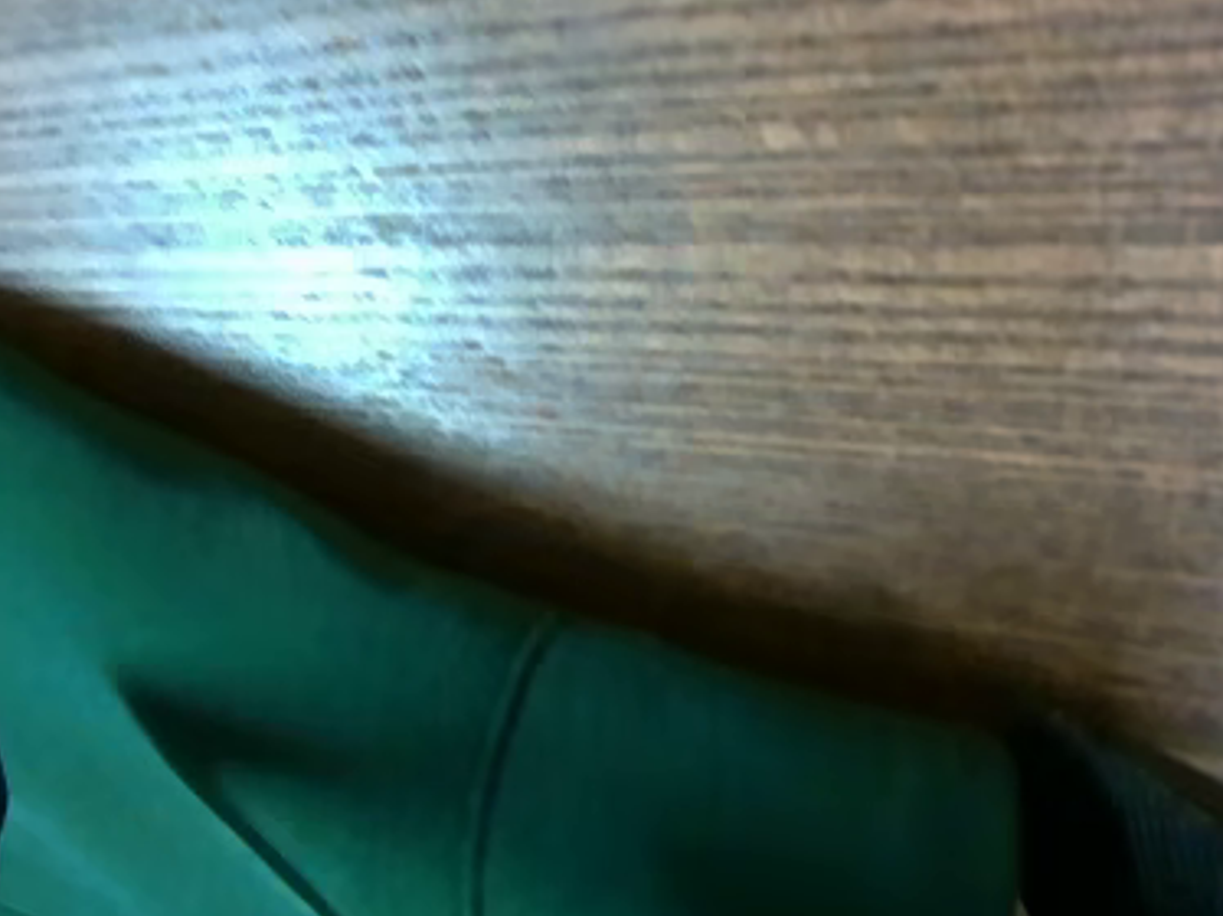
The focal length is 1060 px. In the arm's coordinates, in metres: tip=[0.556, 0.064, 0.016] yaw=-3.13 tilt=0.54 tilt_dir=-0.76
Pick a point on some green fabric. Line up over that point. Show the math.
Green fabric: pixel (344, 757)
Going straight down, the gripper lands at: (570, 704)
Error right in the picture: about -0.026 m
Error up in the picture: about -0.010 m
Picture right, in the arm's axes = (cos(yaw), sin(yaw)) = (cos(-3.13), sin(-3.13)) = (-1.000, -0.012)
Picture up, in the arm's axes = (-sin(yaw), cos(yaw)) = (0.012, -1.000)
Move = error right * picture right + error up * picture up = -0.026 * (-1.000, -0.012) + (-0.010) * (0.012, -1.000) = (0.026, 0.010) m
Goal = tip + move = (0.556, 0.064) + (0.026, 0.010) = (0.582, 0.074) m
Length of the move = sqrt(0.026^2 + 0.010^2) = 0.028 m
Lined up before moving (within 0.02 m)? 0.028 >= 0.02, so no
